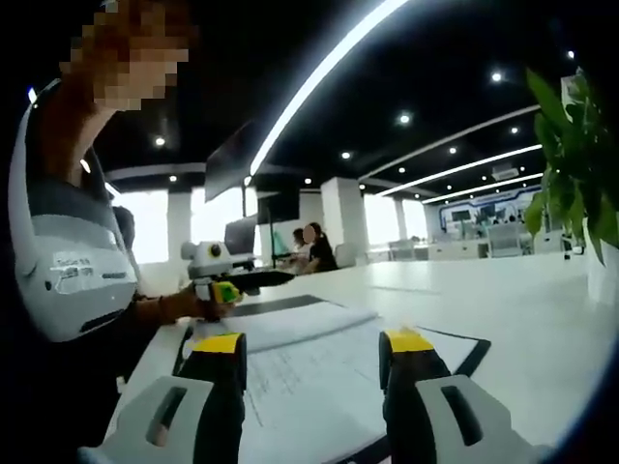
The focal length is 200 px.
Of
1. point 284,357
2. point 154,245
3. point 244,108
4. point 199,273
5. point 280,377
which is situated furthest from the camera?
point 154,245

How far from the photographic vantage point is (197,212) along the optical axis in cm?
420.9

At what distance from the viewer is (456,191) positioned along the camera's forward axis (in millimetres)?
5048

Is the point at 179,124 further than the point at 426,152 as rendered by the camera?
No

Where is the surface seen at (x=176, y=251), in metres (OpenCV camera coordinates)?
(-3.106, 0.316, 3.872)

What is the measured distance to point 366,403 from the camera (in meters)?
0.119

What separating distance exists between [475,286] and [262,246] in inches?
170.70

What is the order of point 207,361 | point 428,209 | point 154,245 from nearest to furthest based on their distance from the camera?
1. point 207,361
2. point 154,245
3. point 428,209

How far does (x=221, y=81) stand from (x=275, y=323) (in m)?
2.648

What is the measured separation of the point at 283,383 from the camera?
161mm

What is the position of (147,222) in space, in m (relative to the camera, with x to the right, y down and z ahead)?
(-3.815, -0.347, 3.536)

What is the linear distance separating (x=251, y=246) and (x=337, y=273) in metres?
0.466

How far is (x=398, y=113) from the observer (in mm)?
2605

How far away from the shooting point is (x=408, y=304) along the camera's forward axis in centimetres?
37.2

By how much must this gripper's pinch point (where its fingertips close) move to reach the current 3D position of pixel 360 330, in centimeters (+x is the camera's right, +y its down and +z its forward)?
(5.9, 8.5, 15.6)

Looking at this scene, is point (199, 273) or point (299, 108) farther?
point (299, 108)

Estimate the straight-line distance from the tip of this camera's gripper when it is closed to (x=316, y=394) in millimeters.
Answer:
83

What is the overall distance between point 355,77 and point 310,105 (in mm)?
814

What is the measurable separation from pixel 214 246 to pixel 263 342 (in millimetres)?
195

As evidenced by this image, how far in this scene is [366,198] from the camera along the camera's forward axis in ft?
18.137

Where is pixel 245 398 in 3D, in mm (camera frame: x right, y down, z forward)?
(-61, 142, 131)

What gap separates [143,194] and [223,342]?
5.325m

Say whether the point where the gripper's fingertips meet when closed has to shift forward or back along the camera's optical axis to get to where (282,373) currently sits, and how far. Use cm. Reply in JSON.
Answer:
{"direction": "forward", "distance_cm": 5.2}

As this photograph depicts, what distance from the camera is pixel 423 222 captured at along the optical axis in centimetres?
576.5

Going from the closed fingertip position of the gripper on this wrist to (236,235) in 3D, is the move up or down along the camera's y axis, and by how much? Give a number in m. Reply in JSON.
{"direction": "up", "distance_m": 0.070}

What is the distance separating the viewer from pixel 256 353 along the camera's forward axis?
228mm

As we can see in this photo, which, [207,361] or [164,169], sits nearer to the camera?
[207,361]
